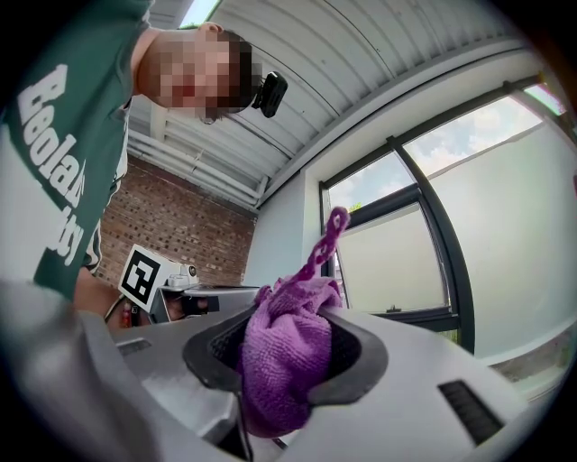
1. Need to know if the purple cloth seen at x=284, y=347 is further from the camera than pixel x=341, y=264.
No
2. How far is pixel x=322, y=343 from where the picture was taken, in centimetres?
Depth: 6.5 cm.
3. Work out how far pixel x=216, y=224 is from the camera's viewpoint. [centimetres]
174.0 cm from the camera.
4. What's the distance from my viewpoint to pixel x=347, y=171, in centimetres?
Maybe 138.8 cm.
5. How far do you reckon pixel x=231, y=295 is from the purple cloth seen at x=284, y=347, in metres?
Estimated: 0.122 m.
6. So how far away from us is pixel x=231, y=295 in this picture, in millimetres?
I'd say 158 mm.
